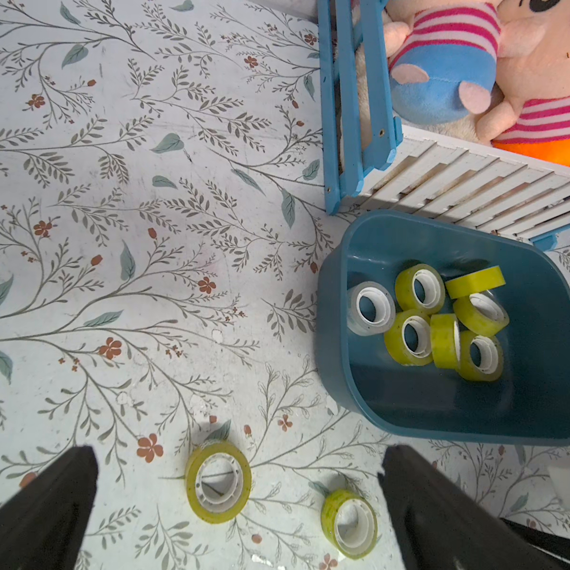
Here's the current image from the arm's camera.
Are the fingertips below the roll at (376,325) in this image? Yes.
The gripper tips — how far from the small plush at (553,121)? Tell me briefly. 15.7 inches away.
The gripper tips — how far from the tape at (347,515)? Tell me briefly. 8.8 inches away.
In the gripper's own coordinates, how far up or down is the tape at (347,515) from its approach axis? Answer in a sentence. The gripper's vertical error to the tape at (347,515), expressed in its own frame, is 7.4 inches down.
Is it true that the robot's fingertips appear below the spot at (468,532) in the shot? No.
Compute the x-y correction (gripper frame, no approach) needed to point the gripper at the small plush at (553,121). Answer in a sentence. Move 11.3 inches to the right and 3.1 inches up.
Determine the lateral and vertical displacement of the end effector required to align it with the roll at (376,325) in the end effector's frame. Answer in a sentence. The in-plane displacement from the gripper axis to the roll at (376,325) amounts to 4.6 inches to the right and 3.1 inches down.
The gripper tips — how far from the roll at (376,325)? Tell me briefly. 9.1 inches away.
